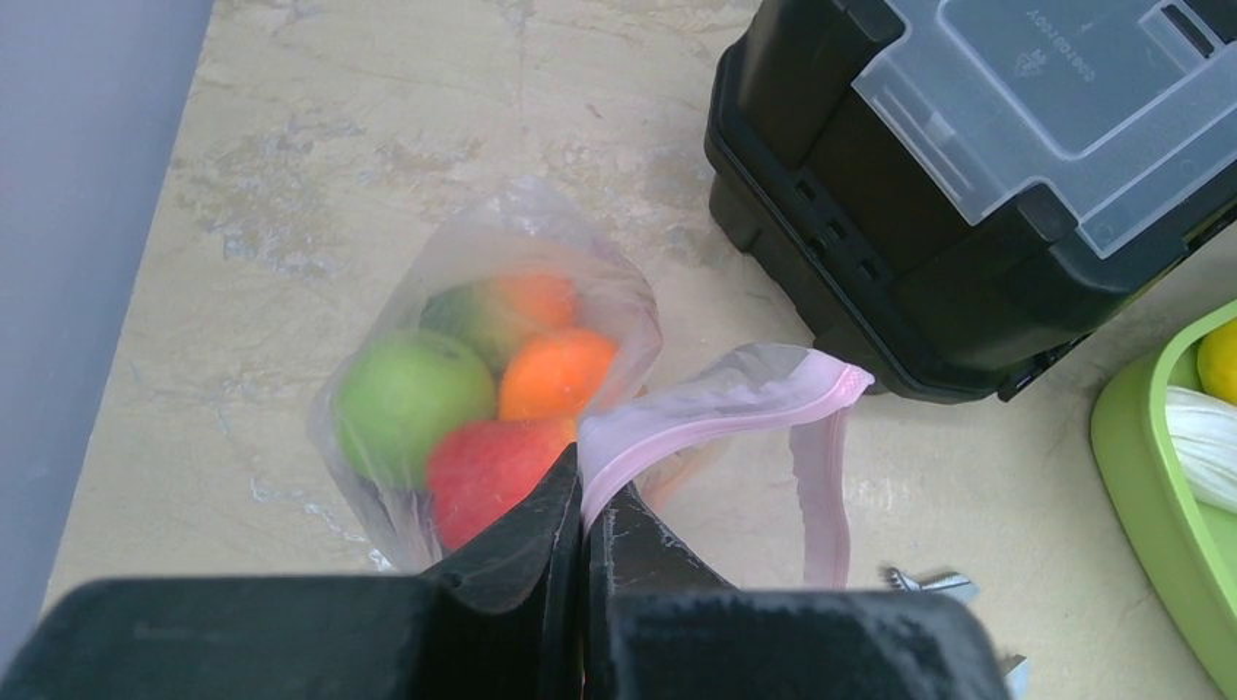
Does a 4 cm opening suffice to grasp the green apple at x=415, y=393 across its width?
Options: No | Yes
No
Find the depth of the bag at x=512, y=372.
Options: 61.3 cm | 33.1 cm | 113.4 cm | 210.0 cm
33.1 cm
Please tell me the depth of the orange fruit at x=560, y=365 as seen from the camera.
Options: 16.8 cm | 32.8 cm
32.8 cm
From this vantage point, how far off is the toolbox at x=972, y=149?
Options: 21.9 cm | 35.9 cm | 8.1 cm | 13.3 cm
21.9 cm
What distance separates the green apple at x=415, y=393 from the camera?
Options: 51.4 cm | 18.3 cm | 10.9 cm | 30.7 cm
30.7 cm
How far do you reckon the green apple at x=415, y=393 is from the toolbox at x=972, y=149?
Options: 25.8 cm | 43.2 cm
25.8 cm
